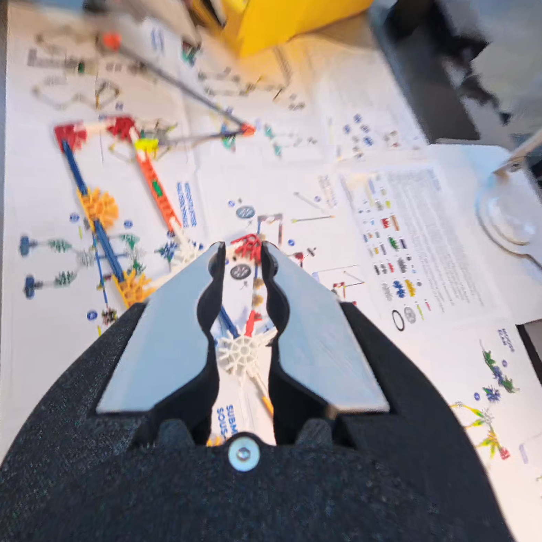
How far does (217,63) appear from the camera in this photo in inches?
11.78

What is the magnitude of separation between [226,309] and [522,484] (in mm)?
280

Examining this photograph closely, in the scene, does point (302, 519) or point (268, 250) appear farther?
point (268, 250)

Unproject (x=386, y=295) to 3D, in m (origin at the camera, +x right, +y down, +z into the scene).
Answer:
(0.106, 0.022, 0.269)

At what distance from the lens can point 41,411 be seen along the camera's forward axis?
0.06 m

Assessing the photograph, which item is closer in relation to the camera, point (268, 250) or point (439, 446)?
point (439, 446)

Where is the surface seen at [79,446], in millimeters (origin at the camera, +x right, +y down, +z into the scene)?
(-39, 35, 53)

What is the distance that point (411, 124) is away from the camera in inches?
14.44

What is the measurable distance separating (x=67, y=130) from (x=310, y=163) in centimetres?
22.2

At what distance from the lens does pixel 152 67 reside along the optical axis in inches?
10.61

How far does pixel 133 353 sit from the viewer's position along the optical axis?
7.3 cm

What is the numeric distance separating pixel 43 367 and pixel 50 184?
0.14 m

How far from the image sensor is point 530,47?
2324 mm

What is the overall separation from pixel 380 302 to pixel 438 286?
74mm

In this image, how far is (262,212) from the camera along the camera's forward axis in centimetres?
25.7

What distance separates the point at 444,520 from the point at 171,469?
45mm

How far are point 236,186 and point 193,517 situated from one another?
246 mm

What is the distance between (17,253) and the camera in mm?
181

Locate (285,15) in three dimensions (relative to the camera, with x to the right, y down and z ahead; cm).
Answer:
(1.4, -27.6, 30.5)

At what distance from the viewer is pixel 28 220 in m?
0.19
